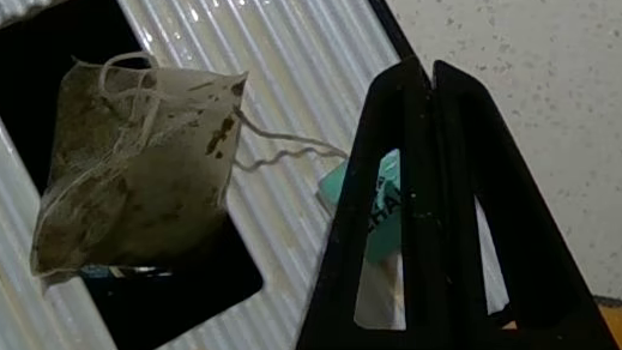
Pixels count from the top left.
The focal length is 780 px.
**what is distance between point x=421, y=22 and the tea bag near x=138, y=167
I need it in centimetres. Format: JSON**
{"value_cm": 20.7}

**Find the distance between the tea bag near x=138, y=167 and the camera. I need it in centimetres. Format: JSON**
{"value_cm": 14.2}

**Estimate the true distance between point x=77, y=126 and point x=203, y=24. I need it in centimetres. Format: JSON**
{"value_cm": 3.2}

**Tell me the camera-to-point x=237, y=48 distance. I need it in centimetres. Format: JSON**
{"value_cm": 15.9}

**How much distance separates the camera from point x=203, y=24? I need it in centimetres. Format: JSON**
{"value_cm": 15.9}

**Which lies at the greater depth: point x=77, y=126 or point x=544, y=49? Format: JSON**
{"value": "point x=544, y=49"}

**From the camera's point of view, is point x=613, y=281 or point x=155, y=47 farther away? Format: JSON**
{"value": "point x=613, y=281"}

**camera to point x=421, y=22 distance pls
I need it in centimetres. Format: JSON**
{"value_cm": 32.4}

